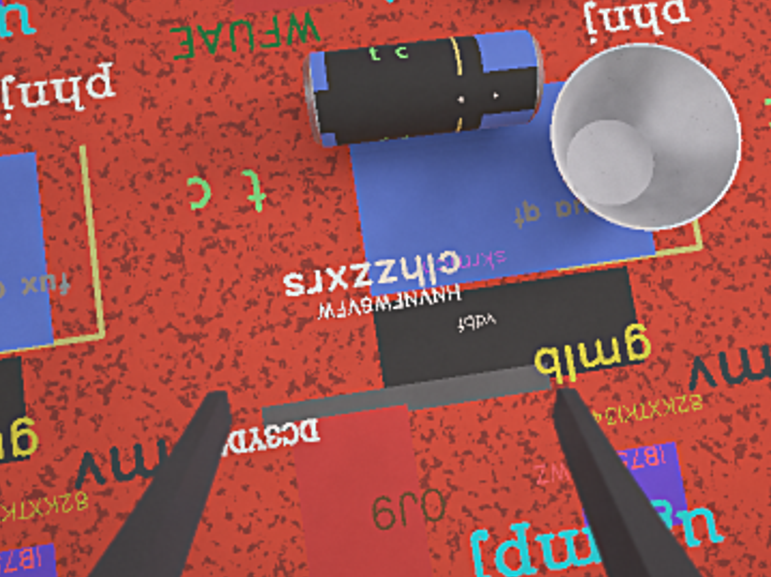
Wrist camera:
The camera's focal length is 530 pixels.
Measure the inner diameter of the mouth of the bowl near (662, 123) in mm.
104 mm
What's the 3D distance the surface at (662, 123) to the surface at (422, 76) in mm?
157 mm
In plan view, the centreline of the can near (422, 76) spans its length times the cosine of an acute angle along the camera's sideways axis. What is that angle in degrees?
7 deg
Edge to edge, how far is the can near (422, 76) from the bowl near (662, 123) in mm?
11 mm
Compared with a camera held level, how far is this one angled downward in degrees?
85 deg
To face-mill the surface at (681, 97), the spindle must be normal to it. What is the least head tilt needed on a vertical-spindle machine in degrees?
63 deg
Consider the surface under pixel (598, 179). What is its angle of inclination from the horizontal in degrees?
0 deg
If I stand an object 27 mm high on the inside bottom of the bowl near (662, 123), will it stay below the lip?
yes
